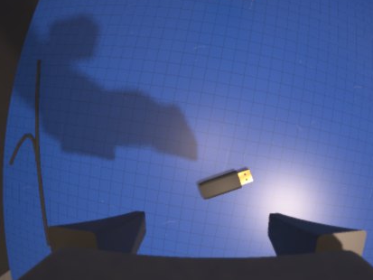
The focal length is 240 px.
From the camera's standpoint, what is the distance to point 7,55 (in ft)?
1.456

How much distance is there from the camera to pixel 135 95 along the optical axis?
0.781 feet

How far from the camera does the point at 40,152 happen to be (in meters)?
0.246

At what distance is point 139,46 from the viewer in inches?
9.37

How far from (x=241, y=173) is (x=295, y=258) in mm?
173

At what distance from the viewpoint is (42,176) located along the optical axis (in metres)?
0.246

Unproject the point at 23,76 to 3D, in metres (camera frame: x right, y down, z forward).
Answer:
(-0.200, -0.081, 0.249)

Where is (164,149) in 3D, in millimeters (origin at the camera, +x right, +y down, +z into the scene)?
(-21, 9, 236)

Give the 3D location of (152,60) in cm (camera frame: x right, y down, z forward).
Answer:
(-3.4, -8.1, 23.7)

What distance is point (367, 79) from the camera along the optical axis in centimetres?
22.0

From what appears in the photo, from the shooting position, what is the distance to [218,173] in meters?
0.232

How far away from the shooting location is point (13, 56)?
0.466m

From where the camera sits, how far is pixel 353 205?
221 mm
